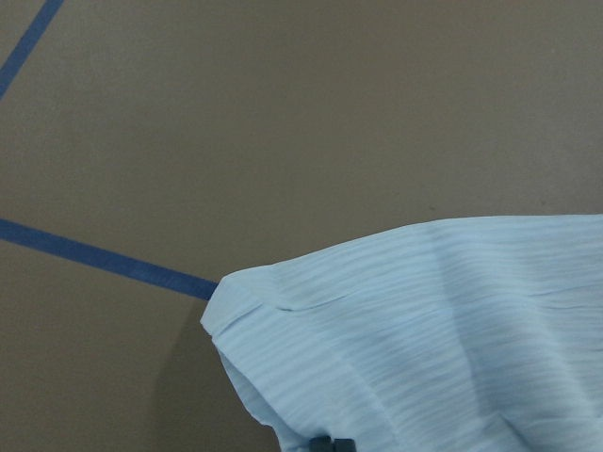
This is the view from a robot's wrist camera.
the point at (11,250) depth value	0.219 meters
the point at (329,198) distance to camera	0.244 meters
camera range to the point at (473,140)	0.265 meters
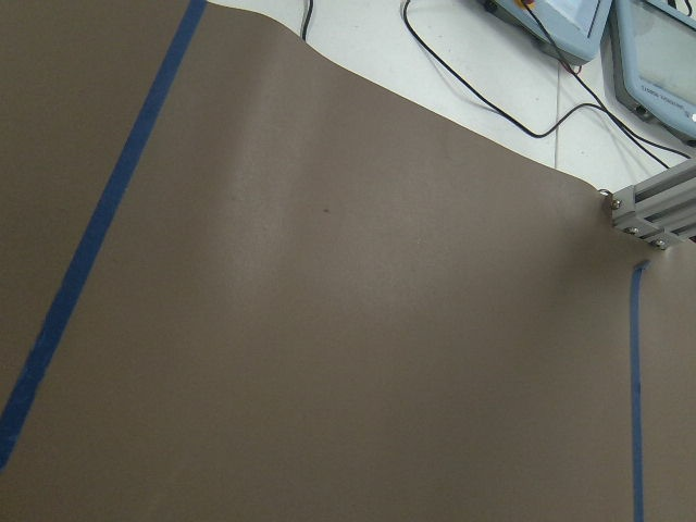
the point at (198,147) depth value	0.305 meters
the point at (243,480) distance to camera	0.260 meters
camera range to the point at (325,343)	0.301 meters
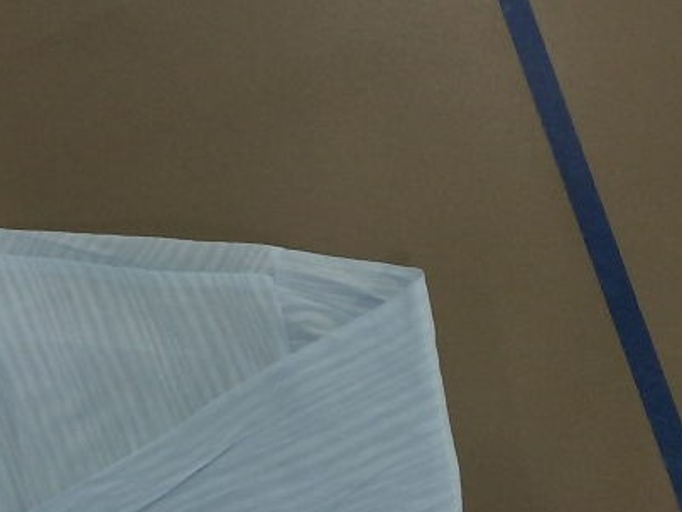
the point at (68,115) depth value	0.301 meters
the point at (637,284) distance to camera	0.274 meters
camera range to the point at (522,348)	0.276 meters
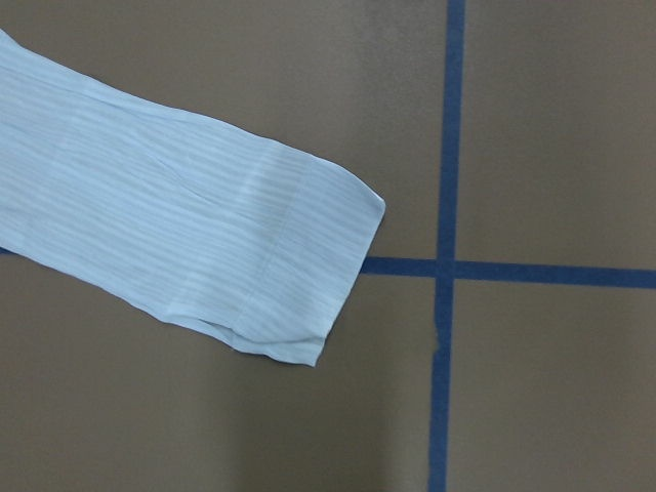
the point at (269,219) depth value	0.275 meters
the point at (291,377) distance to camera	0.270 meters
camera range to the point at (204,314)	0.277 meters
